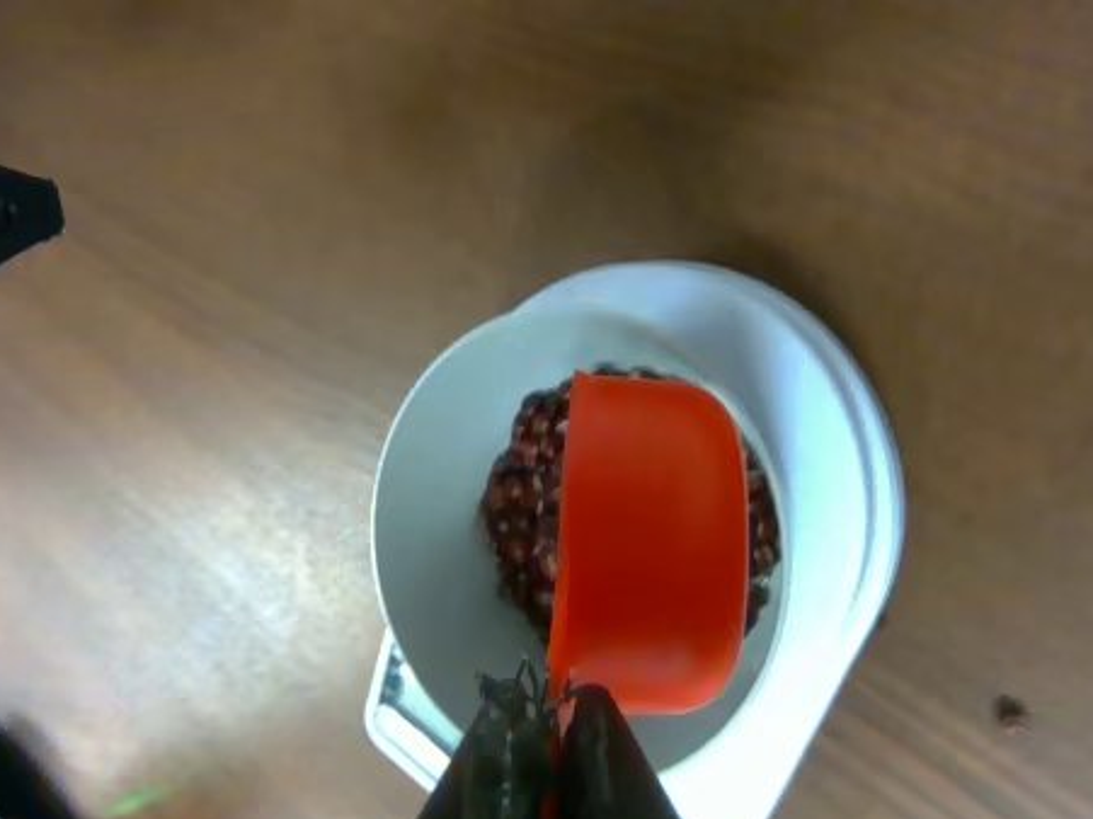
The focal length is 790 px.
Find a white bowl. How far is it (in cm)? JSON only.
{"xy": [464, 633], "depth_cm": 23.5}
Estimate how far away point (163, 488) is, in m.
0.42
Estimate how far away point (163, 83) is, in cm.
42.0
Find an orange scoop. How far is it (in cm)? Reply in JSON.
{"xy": [653, 497], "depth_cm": 10.5}
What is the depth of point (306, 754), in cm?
36.4
